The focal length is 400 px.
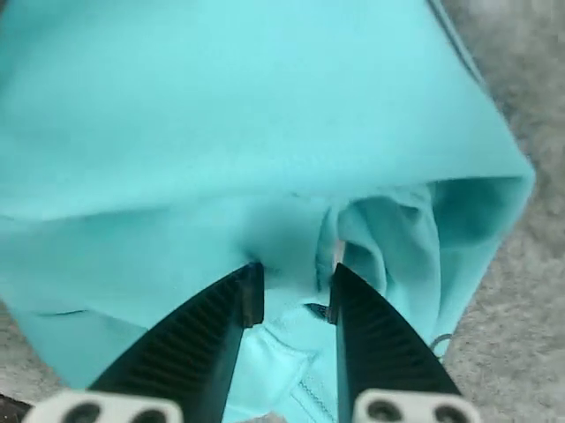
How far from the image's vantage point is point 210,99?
0.369 feet

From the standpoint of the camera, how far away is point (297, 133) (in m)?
0.11

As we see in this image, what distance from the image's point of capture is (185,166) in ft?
0.38

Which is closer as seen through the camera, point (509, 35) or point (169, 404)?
point (169, 404)

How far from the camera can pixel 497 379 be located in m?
0.20

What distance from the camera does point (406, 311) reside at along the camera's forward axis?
14.4cm

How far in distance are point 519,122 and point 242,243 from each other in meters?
0.10

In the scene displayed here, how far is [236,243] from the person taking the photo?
0.435ft

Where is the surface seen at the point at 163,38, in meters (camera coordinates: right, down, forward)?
(-0.034, -0.046, 0.107)

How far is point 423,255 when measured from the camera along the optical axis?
0.13 meters

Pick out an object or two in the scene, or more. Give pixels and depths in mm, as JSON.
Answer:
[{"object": "teal shirt", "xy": [220, 114], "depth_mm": 114}]

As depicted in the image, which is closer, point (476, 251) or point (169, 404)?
point (169, 404)

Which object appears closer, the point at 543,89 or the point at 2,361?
the point at 543,89

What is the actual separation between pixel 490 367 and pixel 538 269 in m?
0.06

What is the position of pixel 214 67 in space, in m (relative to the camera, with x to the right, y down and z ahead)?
(-0.021, -0.040, 0.110)

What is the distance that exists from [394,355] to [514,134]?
0.09m

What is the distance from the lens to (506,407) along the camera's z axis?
21.4 cm

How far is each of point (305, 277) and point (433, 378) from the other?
0.06 m
